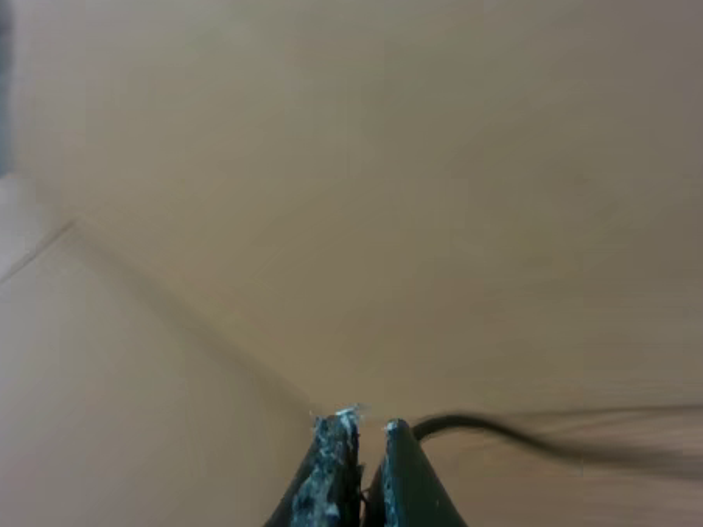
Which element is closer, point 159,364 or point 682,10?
point 682,10

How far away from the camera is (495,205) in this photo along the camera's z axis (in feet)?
1.34

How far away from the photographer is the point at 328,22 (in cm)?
34.8

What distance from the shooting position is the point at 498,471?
63.7cm

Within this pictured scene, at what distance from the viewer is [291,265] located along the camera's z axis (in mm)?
641

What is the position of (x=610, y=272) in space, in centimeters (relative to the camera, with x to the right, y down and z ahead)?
(21.4, 0.8, 40.5)

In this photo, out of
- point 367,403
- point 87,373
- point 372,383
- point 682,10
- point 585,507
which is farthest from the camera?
point 87,373

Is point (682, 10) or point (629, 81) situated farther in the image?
point (629, 81)

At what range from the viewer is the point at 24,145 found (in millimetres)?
756

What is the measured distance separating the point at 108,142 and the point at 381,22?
17.14 inches

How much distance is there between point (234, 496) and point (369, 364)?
49.0 cm

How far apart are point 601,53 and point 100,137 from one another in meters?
0.57

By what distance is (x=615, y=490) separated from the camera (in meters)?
0.50

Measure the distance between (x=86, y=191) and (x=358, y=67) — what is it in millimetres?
572

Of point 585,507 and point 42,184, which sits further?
point 42,184

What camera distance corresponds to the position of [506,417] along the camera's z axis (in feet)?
2.24

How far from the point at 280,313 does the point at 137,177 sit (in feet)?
0.90

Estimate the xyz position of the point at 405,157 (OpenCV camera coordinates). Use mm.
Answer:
(45, -87, 415)

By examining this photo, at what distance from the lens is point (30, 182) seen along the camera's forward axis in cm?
86.1

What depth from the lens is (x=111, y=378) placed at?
96.8 centimetres

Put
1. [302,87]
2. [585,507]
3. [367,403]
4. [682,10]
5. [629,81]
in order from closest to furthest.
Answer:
[682,10]
[629,81]
[302,87]
[585,507]
[367,403]

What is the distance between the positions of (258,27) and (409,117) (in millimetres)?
132

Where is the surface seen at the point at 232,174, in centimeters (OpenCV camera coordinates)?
(-12.7, -9.6, 55.0)
